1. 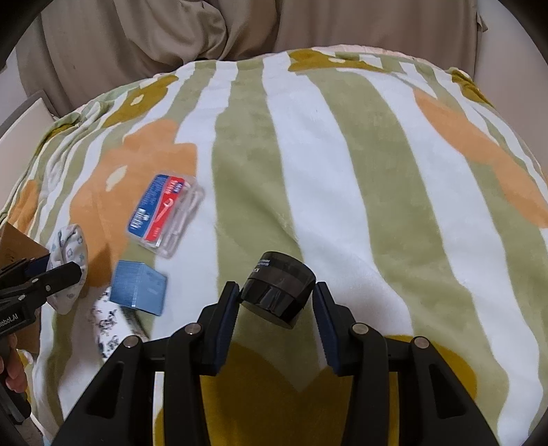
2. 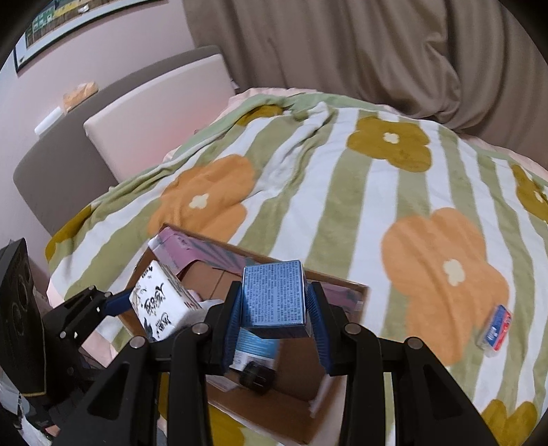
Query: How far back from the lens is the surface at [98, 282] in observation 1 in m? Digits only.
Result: 0.169
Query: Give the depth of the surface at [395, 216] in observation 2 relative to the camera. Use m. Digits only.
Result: 0.350
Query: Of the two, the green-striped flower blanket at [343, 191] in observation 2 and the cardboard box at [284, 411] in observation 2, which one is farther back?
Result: green-striped flower blanket
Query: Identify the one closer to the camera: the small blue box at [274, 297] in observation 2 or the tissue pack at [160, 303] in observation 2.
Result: small blue box
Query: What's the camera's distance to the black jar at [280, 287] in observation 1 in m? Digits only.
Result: 0.100
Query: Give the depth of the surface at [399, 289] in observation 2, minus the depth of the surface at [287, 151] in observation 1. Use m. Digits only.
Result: 0.063
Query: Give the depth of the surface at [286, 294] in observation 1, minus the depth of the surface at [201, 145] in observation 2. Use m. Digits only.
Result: -0.429
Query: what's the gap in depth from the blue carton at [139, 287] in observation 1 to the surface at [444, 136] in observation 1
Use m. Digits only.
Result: 0.034
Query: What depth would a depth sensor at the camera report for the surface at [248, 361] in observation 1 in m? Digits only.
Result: 0.121
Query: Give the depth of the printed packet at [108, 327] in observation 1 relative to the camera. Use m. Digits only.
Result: 0.121
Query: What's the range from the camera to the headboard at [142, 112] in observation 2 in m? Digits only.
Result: 0.573
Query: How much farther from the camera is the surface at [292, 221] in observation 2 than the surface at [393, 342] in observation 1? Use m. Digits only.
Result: 0.329
